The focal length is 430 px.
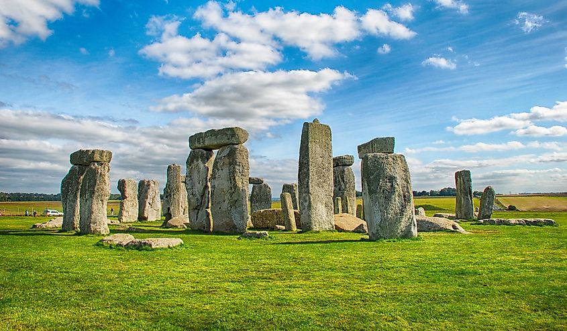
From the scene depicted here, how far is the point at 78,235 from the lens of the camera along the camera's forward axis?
1351cm

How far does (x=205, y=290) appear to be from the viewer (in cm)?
597

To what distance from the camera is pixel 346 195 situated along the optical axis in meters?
22.2

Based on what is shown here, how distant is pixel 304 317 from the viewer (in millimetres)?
4730

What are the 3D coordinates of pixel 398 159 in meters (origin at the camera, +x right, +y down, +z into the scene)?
(3.12, -0.16, 11.71)

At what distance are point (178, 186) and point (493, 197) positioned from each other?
16.7m

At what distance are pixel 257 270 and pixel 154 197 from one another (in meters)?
21.4

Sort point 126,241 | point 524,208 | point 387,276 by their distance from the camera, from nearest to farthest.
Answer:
1. point 387,276
2. point 126,241
3. point 524,208

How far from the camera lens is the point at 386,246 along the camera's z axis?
992cm

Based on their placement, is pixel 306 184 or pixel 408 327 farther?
pixel 306 184

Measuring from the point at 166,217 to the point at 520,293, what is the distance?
63.4ft

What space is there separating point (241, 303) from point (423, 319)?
2115 millimetres

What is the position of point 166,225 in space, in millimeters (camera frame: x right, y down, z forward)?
(-5424, 2759, 20031)

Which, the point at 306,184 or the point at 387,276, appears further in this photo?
the point at 306,184

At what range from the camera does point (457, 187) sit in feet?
78.7

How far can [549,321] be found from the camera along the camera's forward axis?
447cm

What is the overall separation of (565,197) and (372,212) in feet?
180

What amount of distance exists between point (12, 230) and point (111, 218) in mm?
12359

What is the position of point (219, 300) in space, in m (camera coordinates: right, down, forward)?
(-0.80, 1.69, 5.42)

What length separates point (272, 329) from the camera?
14.4ft

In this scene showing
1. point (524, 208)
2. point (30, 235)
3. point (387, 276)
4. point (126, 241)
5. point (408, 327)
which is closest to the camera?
point (408, 327)

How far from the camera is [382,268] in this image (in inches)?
283

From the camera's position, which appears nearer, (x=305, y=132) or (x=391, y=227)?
(x=391, y=227)
